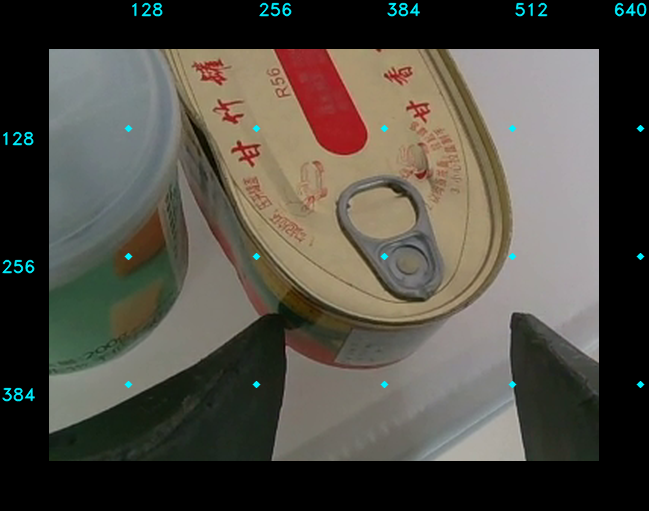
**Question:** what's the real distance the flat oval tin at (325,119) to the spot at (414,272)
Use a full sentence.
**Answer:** The direct distance between the flat oval tin at (325,119) and the spot at (414,272) works out to 4.5 cm.

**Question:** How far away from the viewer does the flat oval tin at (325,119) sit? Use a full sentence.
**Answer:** The flat oval tin at (325,119) lies at roughly 14.7 cm from the camera.

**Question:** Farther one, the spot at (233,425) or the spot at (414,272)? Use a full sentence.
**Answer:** Between the spot at (233,425) and the spot at (414,272), the greater distance from the camera belongs to the spot at (414,272).

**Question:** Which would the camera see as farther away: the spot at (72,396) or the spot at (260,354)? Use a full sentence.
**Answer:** From the camera's viewpoint, the farther of the spot at (72,396) and the spot at (260,354) is the spot at (72,396).

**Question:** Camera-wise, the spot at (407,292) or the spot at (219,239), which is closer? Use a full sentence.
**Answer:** In the depth comparison of the spot at (407,292) and the spot at (219,239), the closer one is the spot at (407,292).

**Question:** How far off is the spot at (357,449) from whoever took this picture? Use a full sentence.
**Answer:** Seen from the camera, the spot at (357,449) lies at a depth of 15.4 cm.

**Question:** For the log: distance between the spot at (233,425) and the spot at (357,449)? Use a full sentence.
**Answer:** A string stretched from the spot at (233,425) to the spot at (357,449) would measure 5.7 cm.

